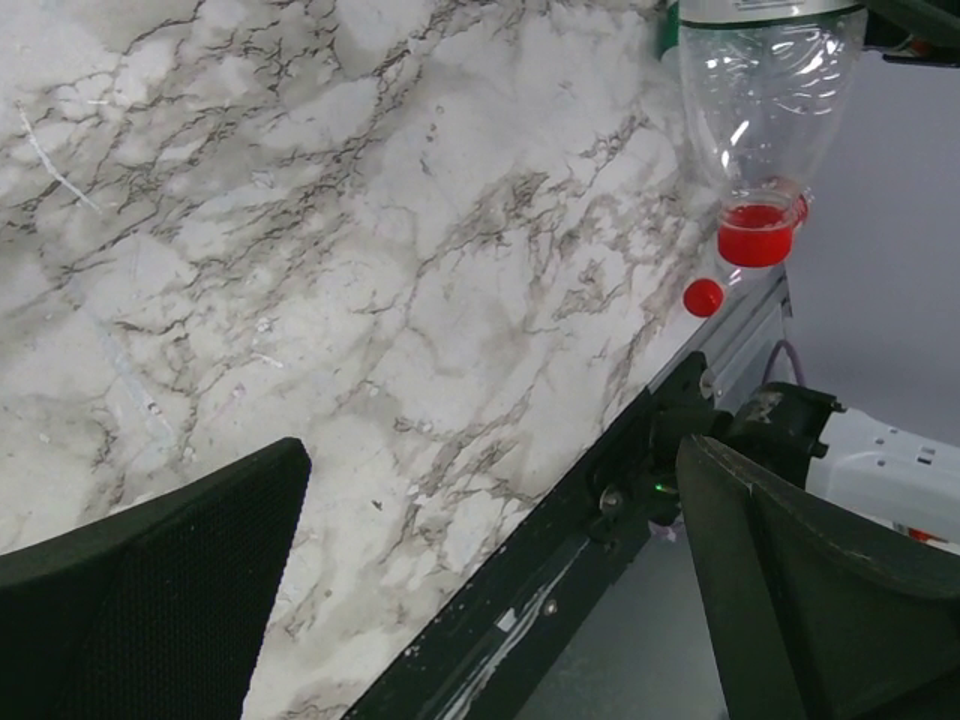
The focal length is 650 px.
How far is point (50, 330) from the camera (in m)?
0.249
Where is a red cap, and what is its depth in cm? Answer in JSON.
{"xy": [756, 233], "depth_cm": 27.5}
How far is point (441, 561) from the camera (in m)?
0.412
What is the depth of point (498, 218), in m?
0.422
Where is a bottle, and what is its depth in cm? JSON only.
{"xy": [770, 51], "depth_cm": 22.6}
